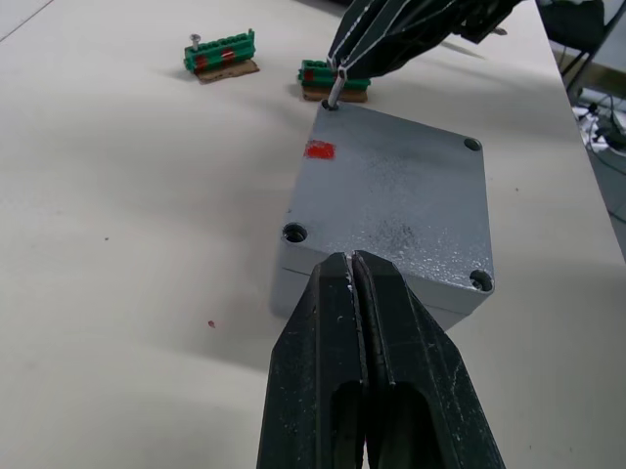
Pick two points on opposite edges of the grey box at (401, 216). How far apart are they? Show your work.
Physical size ≈ 7.0 cm
Endpoints: (289, 207), (488, 223)
Size in pixels = √((488 − 289)² + (223 − 207)²) = 200 px
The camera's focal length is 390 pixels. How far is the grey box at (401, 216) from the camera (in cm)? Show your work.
Depth = focal length × physical size ÷ size in pixels = 390 × 7.0 ÷ 200 = 13.7 cm
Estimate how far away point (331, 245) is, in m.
0.118
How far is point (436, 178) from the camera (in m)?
0.143
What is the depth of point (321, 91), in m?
0.239
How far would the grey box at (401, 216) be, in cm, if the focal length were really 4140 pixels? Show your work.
Depth = focal length × physical size ÷ size in pixels = 4140 × 7.0 ÷ 200 = 144.9 cm
